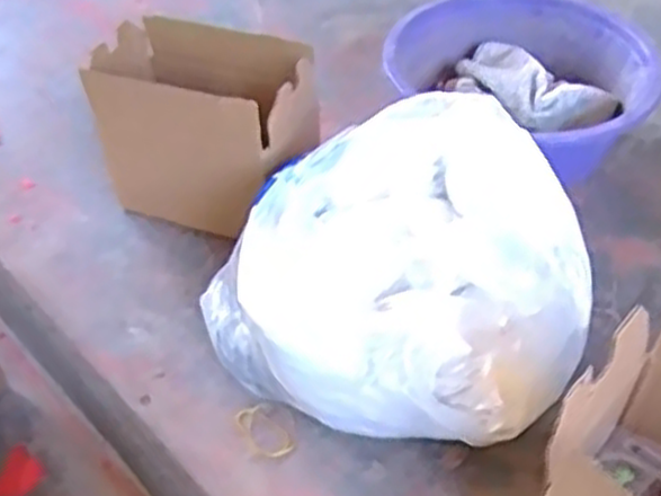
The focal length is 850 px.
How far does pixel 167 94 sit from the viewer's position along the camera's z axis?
75.8 cm

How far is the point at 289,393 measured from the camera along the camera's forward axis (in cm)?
68.9

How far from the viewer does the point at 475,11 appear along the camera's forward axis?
1.02 metres

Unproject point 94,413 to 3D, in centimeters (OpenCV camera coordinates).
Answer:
(-22.8, 15.9, 81.6)

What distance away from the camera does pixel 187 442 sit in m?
0.73

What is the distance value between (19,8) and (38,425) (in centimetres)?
62.7

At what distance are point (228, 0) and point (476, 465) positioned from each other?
78.1 cm

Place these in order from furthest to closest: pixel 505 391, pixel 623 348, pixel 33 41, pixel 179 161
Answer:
1. pixel 33 41
2. pixel 179 161
3. pixel 505 391
4. pixel 623 348

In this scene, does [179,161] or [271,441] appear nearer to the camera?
[271,441]

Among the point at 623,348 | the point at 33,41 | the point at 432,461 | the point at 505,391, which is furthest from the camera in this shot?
the point at 33,41

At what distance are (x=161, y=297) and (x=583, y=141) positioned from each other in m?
0.45

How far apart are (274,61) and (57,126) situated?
0.35 m

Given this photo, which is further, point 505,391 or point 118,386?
point 118,386

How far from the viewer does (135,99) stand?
30.26 inches

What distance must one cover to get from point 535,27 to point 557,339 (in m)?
0.51

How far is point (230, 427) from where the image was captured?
28.98 inches

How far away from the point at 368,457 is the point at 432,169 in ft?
0.84

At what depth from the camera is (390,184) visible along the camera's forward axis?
0.76 metres

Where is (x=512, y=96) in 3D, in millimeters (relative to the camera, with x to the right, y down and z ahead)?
(197, -164, 930)

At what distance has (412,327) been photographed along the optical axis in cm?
63.2

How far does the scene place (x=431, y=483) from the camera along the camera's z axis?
0.69 meters

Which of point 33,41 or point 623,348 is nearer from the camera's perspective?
point 623,348

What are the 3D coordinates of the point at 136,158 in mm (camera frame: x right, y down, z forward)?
(-190, -88, 832)
